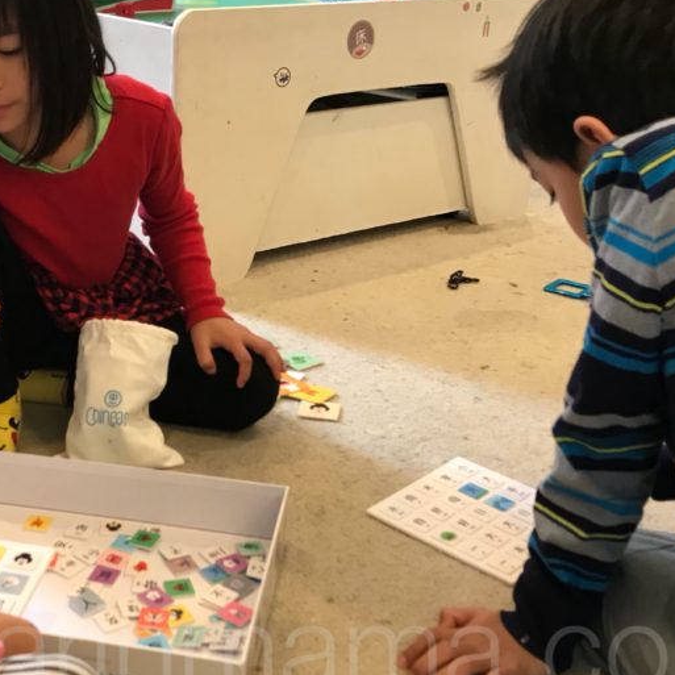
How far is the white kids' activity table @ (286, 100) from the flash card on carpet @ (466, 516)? 2.8 ft
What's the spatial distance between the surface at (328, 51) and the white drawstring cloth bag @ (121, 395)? 2.7 ft
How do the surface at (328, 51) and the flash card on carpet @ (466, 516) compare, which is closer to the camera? The flash card on carpet @ (466, 516)
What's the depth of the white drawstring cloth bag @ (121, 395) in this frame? 5.8 ft
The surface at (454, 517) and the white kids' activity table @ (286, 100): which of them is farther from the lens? The white kids' activity table @ (286, 100)
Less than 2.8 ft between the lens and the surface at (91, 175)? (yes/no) No
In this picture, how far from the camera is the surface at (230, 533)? 5.3 ft
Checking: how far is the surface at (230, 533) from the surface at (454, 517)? 0.9 ft
